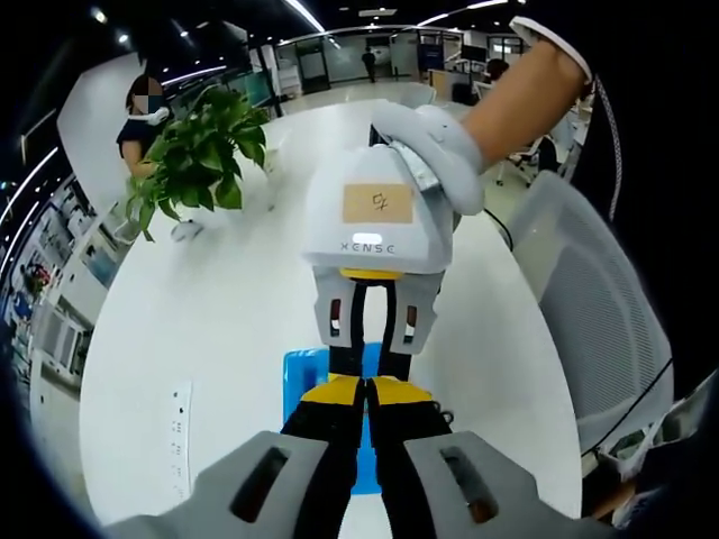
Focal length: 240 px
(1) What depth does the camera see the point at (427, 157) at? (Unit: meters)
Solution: 0.079 meters
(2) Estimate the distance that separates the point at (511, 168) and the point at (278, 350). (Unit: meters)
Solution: 2.440 meters
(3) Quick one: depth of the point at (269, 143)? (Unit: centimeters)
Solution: 92.1 centimeters
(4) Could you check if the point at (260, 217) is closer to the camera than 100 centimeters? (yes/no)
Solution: yes
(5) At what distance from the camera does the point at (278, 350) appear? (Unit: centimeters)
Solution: 31.4 centimeters
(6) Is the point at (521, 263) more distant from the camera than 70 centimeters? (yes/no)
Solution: no
